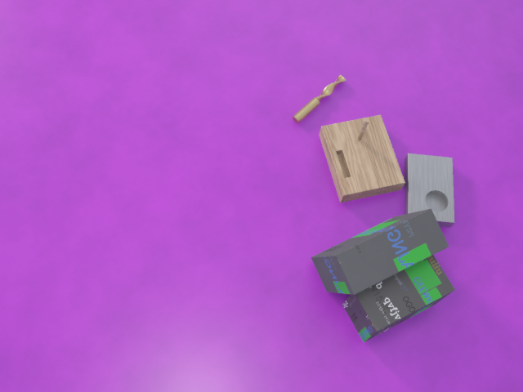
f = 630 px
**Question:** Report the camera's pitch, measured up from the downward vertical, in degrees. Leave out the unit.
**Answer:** 23

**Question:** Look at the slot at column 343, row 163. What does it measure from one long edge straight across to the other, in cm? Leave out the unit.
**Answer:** 0.7

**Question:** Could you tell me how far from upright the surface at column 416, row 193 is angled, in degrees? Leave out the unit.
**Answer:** 90

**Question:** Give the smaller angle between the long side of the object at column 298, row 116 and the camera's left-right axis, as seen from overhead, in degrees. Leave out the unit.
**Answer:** 46

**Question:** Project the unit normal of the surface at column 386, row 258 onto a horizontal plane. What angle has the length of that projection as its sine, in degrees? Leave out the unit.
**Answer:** 17

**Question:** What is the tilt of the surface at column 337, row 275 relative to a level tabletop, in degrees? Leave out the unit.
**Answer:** 90

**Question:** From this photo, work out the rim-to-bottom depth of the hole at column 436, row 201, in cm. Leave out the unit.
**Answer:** 1.0

